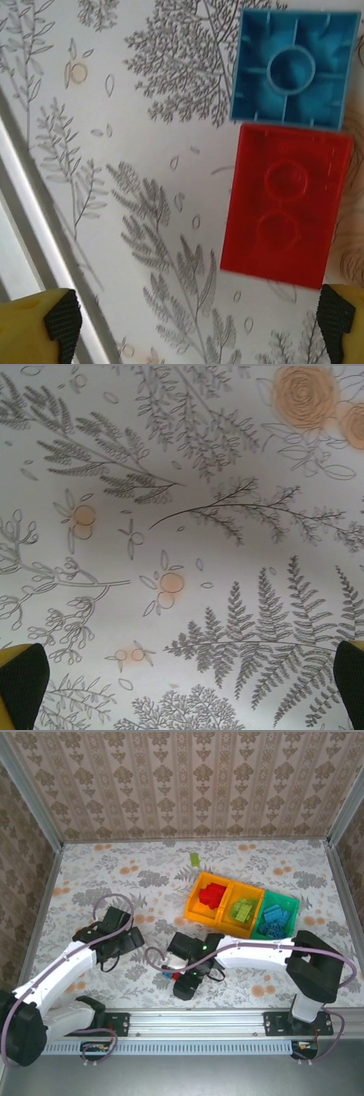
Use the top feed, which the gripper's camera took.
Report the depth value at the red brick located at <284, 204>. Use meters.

0.098 meters

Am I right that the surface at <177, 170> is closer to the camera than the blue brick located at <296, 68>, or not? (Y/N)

N

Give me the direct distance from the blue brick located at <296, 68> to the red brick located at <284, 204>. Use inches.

1.6 inches

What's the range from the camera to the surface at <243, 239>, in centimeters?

10.3 centimeters

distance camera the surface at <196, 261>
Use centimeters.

13.2 centimeters

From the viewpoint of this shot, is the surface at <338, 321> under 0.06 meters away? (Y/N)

N

